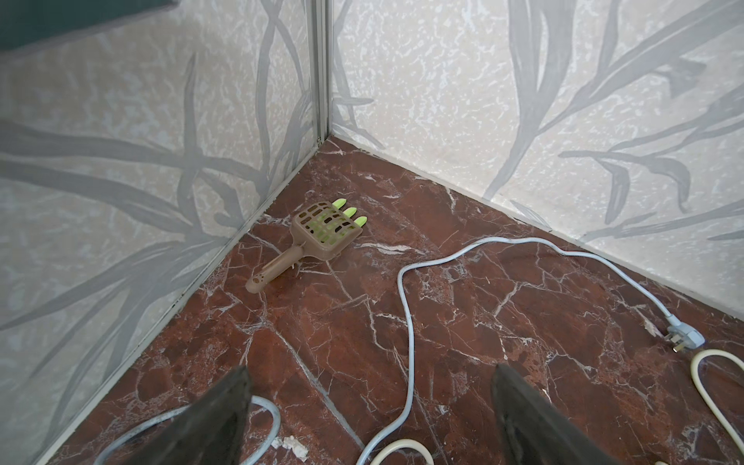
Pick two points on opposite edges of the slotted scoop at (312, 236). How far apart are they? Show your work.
True span ≈ 20.9 cm
Endpoints: (250, 279), (355, 208)
Span in pixels = √((355 − 250)² + (279 − 208)²) = 127 px
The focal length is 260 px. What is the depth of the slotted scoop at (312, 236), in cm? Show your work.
Distance from the camera = focal length × true span / span in pixels = 260 × 20.9 / 127 = 42.8 cm
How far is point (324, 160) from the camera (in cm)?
53.7
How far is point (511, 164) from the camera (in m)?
0.492
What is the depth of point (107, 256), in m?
0.291
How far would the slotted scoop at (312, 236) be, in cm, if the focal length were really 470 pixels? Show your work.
Distance from the camera = focal length × true span / span in pixels = 470 × 20.9 / 127 = 77.3 cm
